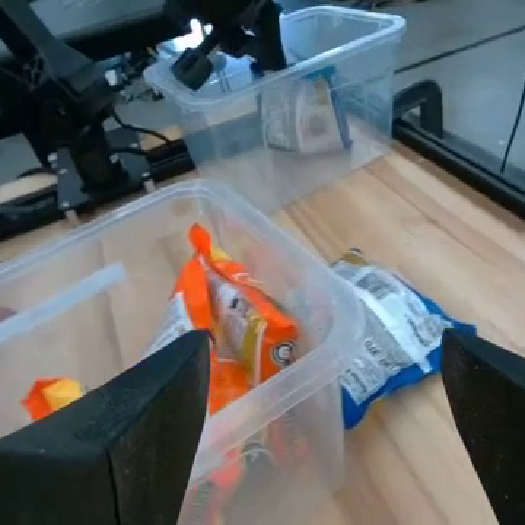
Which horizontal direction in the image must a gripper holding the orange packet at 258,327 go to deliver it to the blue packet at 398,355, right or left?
Right.
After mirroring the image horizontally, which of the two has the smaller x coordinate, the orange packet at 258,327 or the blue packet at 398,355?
The blue packet.
